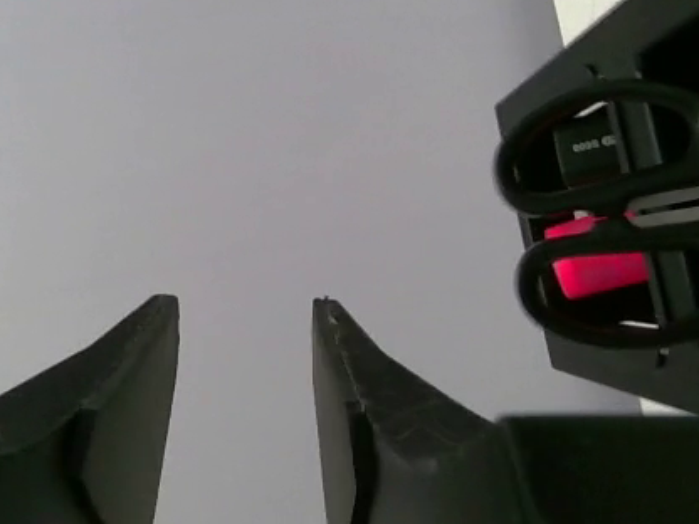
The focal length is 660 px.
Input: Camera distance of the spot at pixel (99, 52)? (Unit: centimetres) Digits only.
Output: 48.7
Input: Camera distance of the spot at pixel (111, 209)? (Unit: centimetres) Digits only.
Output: 48.6
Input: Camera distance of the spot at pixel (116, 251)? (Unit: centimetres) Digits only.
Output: 48.6
